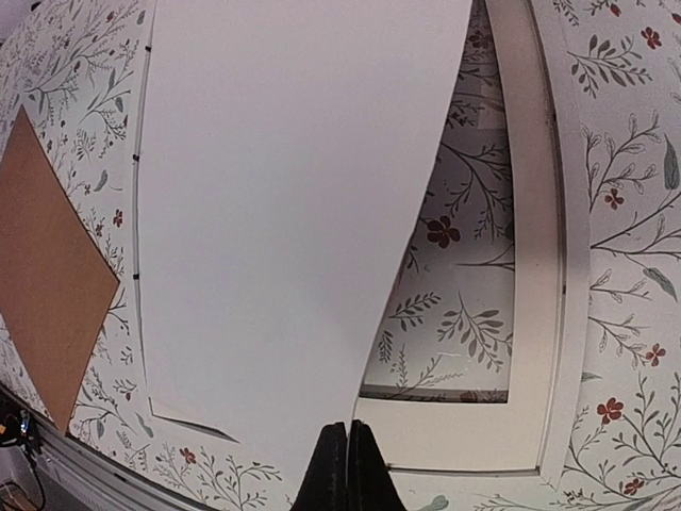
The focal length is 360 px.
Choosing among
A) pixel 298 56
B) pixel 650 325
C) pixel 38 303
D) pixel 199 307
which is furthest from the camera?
pixel 38 303

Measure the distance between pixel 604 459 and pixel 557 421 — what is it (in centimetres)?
6.4

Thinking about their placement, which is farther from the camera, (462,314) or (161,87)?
(161,87)

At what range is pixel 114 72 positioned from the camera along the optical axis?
0.967ft

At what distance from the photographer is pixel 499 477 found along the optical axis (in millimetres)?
190

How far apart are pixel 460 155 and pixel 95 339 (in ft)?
1.223

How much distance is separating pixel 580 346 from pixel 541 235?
0.067 m

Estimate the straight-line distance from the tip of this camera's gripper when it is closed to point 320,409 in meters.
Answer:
0.144

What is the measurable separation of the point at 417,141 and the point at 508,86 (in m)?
0.069

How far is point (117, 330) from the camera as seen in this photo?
29.7 centimetres

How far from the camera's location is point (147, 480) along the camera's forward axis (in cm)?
30.2

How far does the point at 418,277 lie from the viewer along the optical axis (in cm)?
21.0

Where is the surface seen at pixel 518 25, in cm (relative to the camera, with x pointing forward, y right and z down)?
(18.1, 11.3, -14.6)

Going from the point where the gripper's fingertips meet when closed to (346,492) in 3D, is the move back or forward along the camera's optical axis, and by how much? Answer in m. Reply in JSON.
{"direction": "back", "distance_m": 0.027}

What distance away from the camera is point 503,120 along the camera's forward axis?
0.623ft

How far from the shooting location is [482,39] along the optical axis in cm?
19.0

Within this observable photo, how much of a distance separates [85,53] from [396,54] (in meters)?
0.386

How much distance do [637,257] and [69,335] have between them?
0.523 metres

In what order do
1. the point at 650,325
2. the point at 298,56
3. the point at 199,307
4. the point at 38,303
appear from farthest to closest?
the point at 38,303 → the point at 199,307 → the point at 298,56 → the point at 650,325

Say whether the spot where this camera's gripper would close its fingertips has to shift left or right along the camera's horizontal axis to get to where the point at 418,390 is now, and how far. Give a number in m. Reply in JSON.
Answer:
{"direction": "right", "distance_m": 0.046}

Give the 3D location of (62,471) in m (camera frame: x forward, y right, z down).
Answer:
(0.375, -0.435, 0.338)

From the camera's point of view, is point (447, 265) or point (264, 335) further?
point (264, 335)

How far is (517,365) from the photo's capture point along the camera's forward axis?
190 millimetres

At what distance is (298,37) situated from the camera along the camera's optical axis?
0.221 metres

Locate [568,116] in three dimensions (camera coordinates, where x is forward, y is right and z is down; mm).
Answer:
(174, 133, -80)

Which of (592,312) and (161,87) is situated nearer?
(592,312)

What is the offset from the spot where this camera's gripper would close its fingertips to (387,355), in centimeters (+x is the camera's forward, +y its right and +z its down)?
(12.4, 2.7, 1.0)
